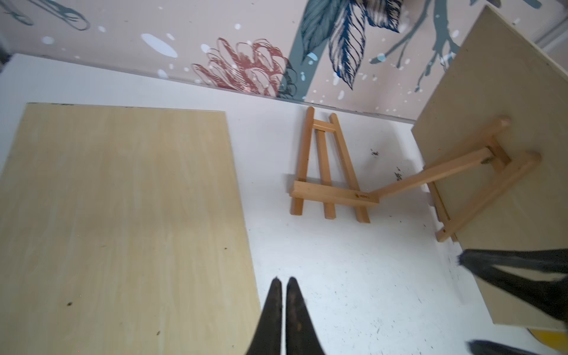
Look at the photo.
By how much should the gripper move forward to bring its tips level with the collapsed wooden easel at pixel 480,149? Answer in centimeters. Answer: approximately 26.3 centimeters
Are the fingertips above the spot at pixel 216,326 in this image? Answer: yes
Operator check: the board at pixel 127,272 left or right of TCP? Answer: left
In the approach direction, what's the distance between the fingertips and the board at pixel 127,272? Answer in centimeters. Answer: approximately 10.9 centimeters
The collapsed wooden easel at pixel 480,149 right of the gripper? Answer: yes
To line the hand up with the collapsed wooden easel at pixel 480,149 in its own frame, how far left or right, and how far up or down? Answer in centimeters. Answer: 34.2 centimeters to the right, 3.3 centimeters down
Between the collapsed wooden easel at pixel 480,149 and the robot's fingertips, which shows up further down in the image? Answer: the robot's fingertips
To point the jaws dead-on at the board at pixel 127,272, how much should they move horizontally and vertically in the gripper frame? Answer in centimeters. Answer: 19.5 centimeters to the left, 12.9 centimeters down
